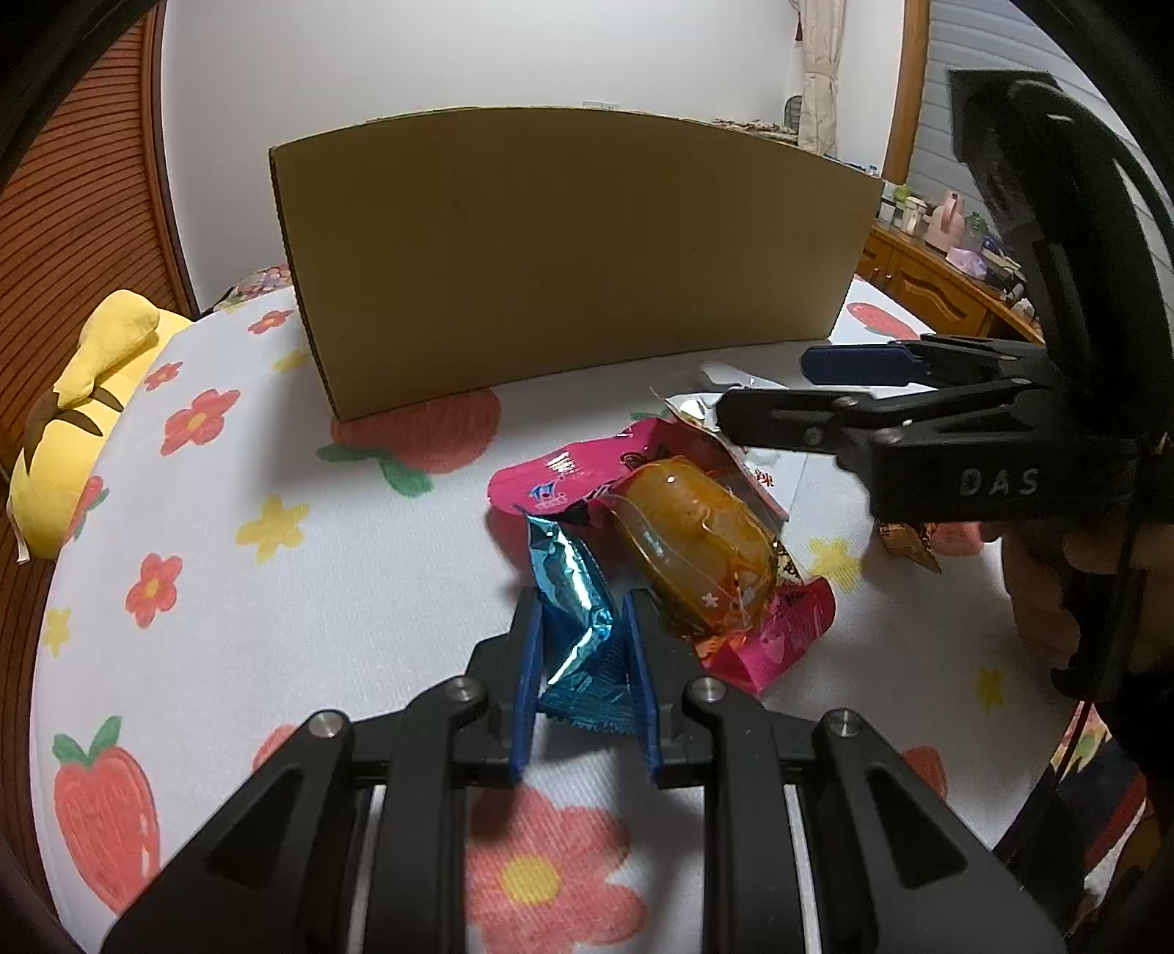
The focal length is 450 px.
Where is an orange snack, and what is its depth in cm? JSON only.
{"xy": [706, 555], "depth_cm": 10.7}
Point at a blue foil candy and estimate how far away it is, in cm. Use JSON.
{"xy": [588, 693], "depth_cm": 9.4}
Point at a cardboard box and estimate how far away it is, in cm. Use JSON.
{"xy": [462, 249], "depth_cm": 14.3}
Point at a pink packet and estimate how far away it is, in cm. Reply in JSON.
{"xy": [544, 485], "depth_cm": 14.2}
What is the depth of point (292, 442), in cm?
16.8
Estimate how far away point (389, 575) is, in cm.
13.1
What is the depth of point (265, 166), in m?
1.159
